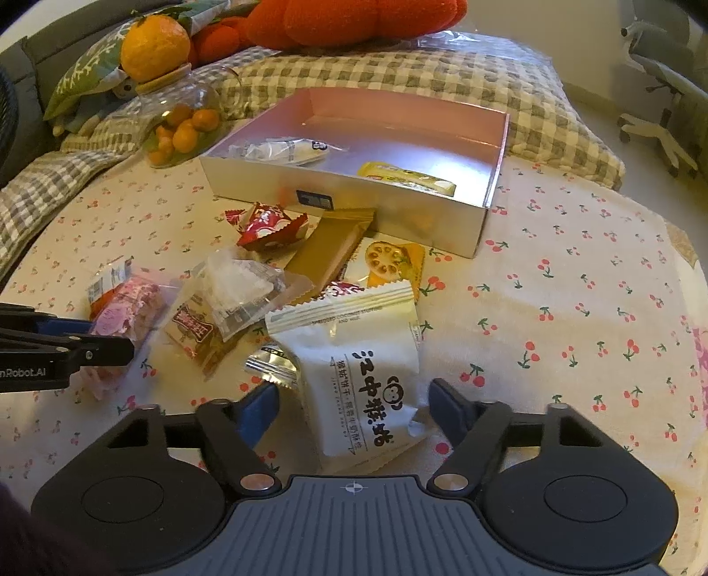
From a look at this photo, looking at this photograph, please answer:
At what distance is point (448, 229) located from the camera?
0.208 m

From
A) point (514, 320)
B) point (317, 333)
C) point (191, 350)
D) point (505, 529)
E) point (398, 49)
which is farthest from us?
point (398, 49)

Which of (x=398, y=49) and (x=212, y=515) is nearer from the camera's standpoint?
(x=212, y=515)

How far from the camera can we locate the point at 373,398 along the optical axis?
12.8cm

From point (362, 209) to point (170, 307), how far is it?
156 millimetres

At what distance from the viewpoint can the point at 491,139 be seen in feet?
1.015

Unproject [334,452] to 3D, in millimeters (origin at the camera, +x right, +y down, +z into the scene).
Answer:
(-8, 57, 119)

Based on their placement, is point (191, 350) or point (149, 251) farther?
point (149, 251)

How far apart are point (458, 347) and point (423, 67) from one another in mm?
351

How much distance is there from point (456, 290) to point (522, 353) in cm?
5.8

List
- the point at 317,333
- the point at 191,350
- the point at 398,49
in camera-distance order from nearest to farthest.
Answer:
the point at 317,333 → the point at 191,350 → the point at 398,49

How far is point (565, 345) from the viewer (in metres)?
0.172

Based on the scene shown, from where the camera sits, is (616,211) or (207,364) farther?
(616,211)

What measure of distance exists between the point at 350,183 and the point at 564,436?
19.3 cm

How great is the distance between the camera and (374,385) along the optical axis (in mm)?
129

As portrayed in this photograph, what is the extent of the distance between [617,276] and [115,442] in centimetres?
30.9

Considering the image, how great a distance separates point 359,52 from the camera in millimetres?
375

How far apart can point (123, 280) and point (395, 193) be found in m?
0.227

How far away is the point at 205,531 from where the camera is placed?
0.131 feet

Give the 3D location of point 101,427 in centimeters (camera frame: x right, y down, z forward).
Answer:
(-16.8, 8.1, 16.0)

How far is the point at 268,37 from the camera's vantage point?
0.363 metres

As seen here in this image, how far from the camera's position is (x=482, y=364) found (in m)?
0.171

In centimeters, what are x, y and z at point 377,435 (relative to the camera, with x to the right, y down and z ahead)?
(0.9, 5.2, 12.6)
